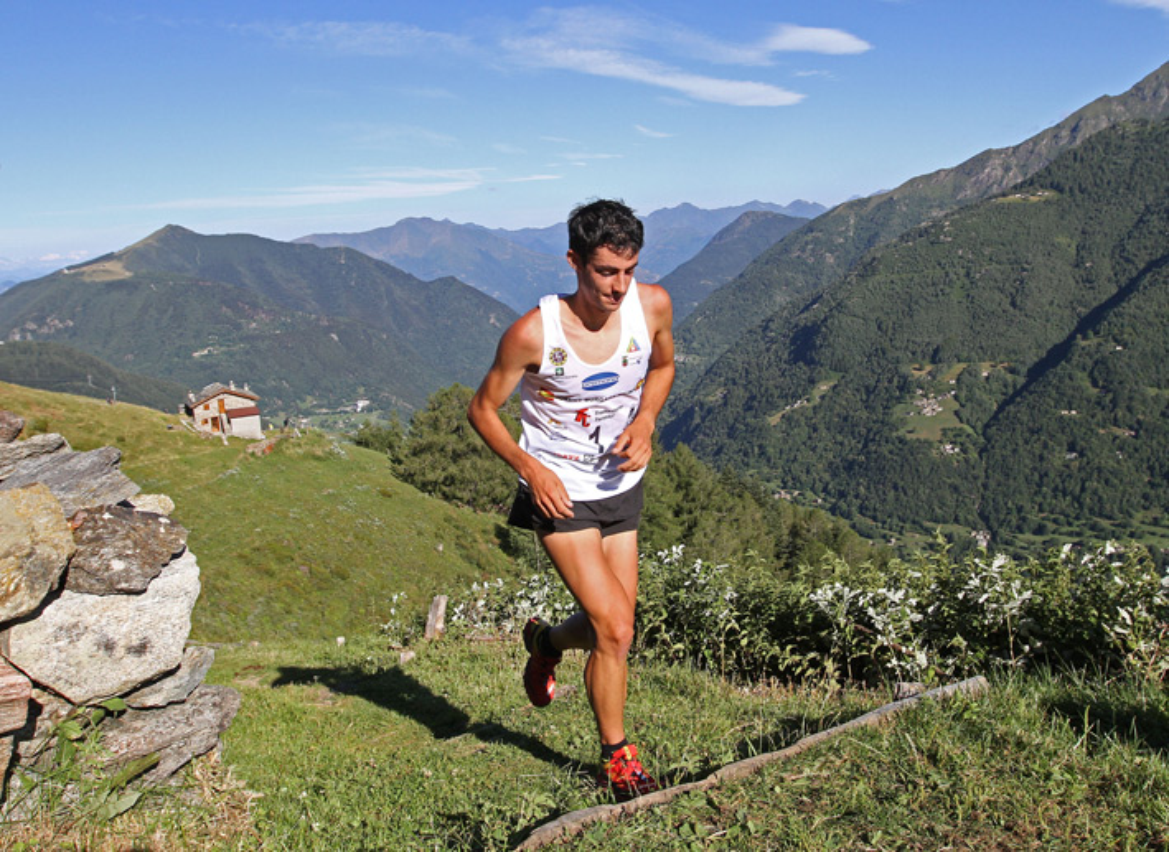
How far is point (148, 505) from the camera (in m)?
4.598
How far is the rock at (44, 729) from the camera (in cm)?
344.1
